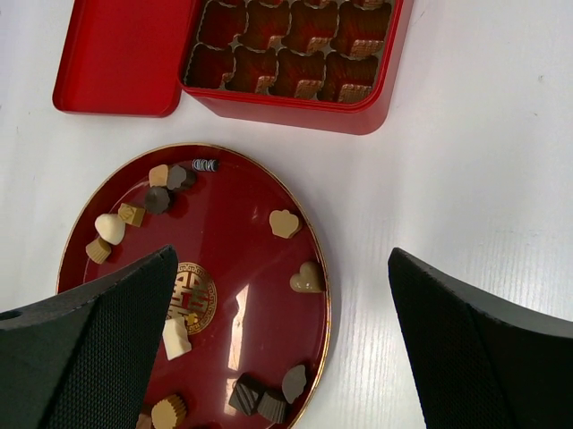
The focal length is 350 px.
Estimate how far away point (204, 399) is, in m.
0.326
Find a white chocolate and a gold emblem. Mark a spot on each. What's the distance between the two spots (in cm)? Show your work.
White chocolate: pixel (175, 340), depth ≈ 32.2 cm
Gold emblem: pixel (193, 299), depth ≈ 34.2 cm
Difference in the image plane ≈ 3.5 cm
Depth difference = 34.2 - 32.2 = 2.0 cm
Total distance = sqrt(difference in the image plane^2 + depth difference^2) = sqrt(3.5^2 + 2.0^2) = 4.0 cm
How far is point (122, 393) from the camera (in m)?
0.101
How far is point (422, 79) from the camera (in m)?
0.297
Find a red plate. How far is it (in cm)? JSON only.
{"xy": [267, 328], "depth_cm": 31.3}
